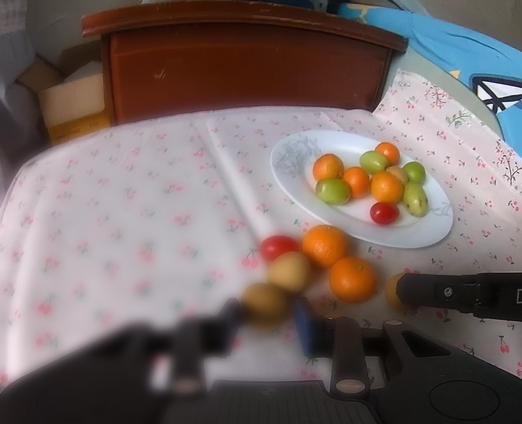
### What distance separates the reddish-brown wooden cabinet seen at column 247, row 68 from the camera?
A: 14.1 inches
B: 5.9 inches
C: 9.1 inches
A

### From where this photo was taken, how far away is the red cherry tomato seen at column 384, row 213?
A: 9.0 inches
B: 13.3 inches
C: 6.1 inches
A

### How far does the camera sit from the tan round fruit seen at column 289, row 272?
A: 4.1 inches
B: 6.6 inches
B

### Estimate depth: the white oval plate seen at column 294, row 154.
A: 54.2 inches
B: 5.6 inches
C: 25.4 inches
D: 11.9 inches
D

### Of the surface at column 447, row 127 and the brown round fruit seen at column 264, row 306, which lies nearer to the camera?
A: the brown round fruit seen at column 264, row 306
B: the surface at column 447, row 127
A

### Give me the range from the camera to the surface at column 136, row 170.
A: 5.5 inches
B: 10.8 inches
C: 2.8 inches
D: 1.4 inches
B

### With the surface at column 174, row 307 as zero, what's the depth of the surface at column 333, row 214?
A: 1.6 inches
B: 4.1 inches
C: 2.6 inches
C

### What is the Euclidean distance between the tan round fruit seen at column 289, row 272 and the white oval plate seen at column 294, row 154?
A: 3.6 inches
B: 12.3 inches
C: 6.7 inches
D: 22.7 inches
C

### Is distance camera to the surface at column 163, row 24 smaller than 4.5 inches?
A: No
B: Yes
A

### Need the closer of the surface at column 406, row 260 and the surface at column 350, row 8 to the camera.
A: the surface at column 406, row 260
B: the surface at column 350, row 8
A

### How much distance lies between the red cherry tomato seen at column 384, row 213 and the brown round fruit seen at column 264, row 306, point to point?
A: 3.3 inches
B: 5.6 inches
B

